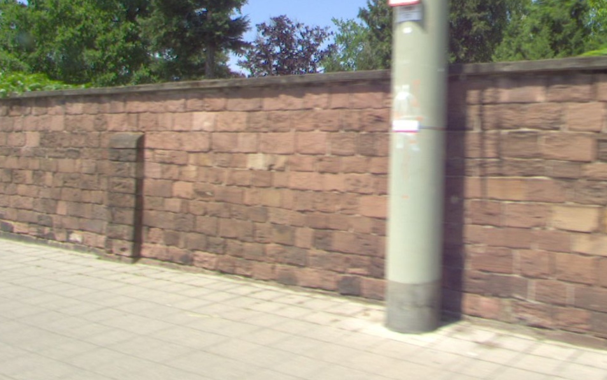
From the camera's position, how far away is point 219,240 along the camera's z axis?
22.1ft

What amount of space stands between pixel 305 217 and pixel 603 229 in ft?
9.00

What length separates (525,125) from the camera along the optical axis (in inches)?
174

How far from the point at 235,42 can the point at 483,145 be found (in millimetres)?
12241

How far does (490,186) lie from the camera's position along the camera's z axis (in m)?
4.65

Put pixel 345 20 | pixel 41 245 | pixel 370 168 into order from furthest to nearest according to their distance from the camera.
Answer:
pixel 345 20, pixel 41 245, pixel 370 168

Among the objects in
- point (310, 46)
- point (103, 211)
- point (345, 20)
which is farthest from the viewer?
point (345, 20)

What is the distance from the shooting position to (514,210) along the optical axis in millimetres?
4534

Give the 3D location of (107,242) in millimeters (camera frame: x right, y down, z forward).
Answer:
(-2226, 565, 7898)

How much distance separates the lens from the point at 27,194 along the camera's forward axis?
940cm

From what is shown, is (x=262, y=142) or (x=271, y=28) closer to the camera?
(x=262, y=142)

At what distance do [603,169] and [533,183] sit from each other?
0.52 meters

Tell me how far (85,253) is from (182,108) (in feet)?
7.52

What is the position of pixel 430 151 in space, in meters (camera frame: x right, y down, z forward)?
(0.93, -0.27, 4.49)

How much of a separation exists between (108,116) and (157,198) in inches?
52.9

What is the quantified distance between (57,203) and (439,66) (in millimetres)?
6060

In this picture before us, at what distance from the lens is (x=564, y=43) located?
19239 mm

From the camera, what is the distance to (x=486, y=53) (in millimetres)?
27705

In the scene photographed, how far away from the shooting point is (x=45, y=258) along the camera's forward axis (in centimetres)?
799

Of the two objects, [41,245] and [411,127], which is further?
[41,245]

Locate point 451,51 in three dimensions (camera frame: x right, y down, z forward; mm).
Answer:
(1100, -991, 4505)

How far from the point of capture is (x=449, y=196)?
16.1ft

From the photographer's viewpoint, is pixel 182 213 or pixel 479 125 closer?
pixel 479 125
